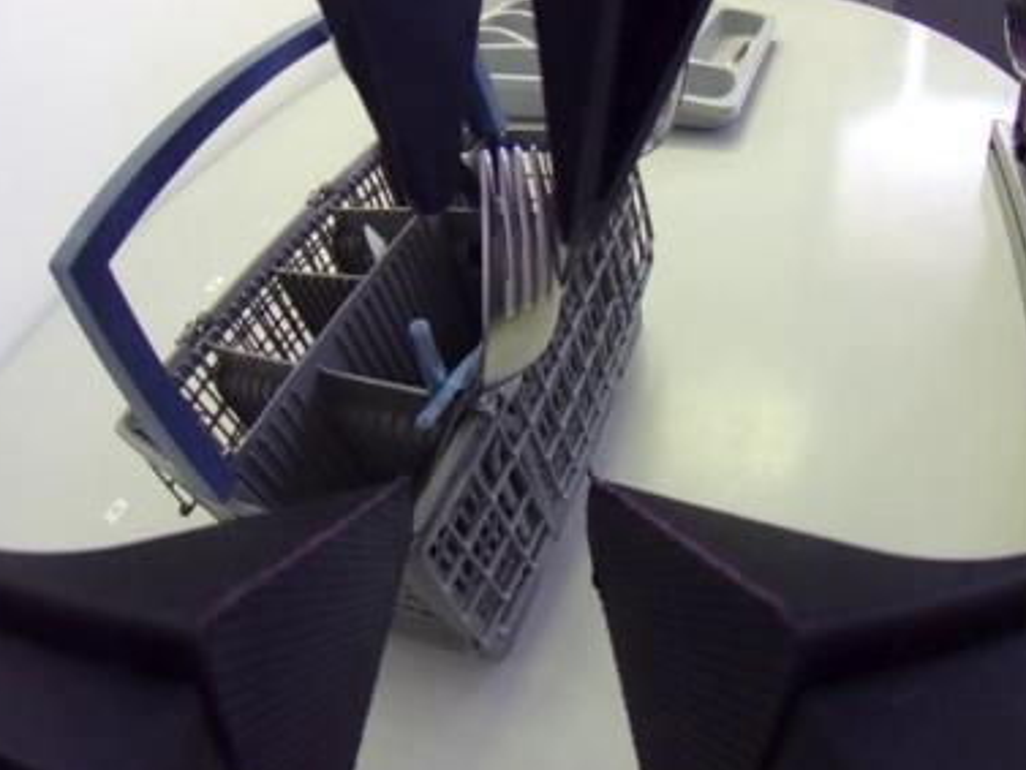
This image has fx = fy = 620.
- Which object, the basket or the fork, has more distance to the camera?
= basket
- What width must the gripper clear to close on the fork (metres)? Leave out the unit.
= 0.019
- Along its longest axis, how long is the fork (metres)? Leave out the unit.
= 0.057
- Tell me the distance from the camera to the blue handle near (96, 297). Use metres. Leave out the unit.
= 0.133
